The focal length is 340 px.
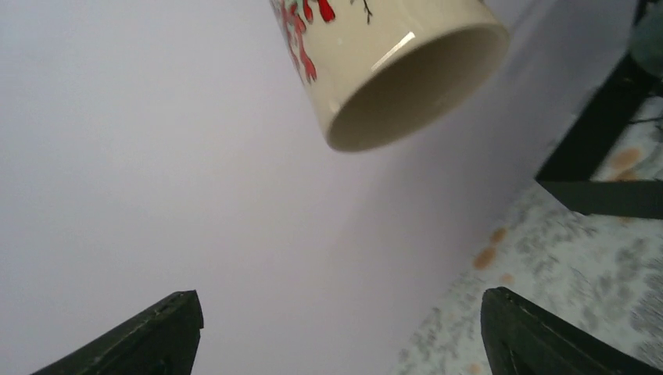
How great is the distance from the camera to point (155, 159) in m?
0.467

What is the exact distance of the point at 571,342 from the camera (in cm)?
6.1

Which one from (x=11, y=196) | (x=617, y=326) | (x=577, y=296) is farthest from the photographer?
(x=11, y=196)

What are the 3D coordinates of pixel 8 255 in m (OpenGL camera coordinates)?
(-0.432, -0.091, -0.448)

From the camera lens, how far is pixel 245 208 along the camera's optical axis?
18.83 inches

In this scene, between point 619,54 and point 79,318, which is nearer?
point 79,318

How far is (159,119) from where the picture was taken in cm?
46.7

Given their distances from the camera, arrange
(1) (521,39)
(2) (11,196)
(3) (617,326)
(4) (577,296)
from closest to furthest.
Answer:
(3) (617,326) < (4) (577,296) < (2) (11,196) < (1) (521,39)

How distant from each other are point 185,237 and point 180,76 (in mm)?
225

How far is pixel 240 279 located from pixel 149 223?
147 millimetres

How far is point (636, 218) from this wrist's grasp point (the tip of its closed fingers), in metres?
0.365

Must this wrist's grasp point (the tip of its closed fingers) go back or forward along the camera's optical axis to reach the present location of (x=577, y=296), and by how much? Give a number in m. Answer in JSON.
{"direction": "forward", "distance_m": 0.220}

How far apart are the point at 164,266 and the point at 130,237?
0.199 ft

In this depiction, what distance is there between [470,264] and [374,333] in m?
0.175

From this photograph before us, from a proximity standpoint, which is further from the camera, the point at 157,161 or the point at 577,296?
the point at 157,161

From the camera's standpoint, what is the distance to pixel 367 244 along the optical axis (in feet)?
1.635

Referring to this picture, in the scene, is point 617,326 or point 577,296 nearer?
point 617,326

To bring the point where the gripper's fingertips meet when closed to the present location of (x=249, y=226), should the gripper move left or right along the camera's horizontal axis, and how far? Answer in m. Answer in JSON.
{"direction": "left", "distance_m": 0.120}

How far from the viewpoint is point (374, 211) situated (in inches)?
19.66

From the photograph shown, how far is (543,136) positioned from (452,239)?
0.725 feet

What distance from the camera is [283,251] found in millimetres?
484

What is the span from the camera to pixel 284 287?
485mm

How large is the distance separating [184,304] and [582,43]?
2.235 ft

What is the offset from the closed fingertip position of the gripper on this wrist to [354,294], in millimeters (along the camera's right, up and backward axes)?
(30, -124, -401)

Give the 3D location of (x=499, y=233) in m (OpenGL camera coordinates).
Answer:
(0.242, -0.068, -0.489)

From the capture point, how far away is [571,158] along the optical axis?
367 millimetres

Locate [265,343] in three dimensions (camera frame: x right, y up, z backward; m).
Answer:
(-0.096, -0.224, -0.482)
